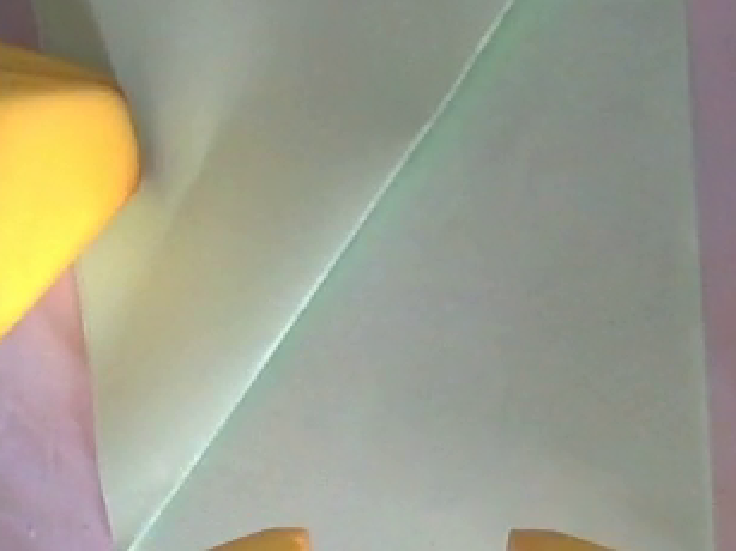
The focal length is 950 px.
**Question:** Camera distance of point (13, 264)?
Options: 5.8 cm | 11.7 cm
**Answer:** 11.7 cm

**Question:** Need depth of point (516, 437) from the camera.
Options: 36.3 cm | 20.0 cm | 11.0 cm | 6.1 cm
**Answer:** 11.0 cm

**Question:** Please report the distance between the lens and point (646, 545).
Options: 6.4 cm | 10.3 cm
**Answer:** 10.3 cm

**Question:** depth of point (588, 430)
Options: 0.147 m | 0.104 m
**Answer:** 0.104 m

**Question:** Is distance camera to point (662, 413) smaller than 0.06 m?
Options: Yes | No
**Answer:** No

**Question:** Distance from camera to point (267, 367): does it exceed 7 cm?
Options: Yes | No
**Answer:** Yes

